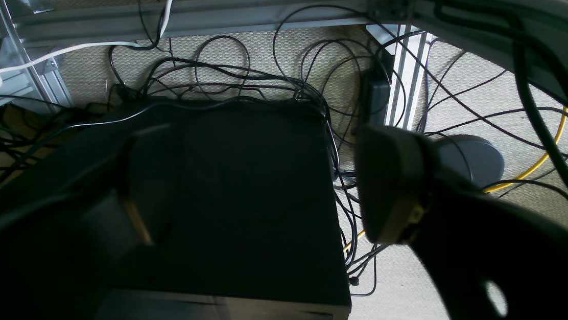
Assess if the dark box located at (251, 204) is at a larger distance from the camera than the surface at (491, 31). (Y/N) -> Y
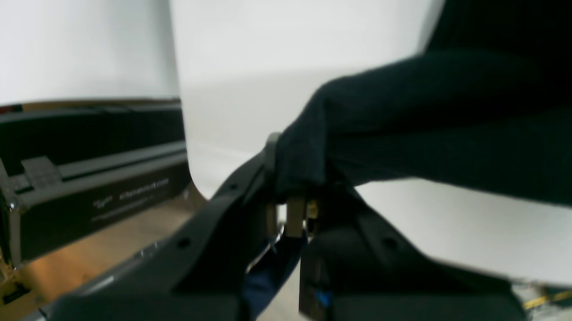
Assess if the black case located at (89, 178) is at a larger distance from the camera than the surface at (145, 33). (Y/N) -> Y
